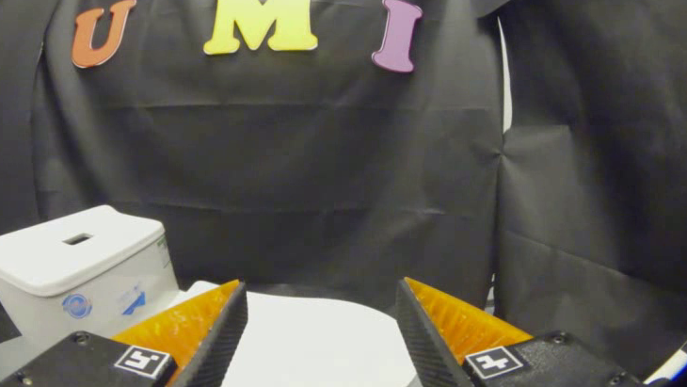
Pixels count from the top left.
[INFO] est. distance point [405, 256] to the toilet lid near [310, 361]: 27 inches
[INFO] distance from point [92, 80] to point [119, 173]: 18 inches
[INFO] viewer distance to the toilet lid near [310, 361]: 17 inches
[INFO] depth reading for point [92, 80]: 31 inches
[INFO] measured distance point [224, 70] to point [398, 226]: 33 inches
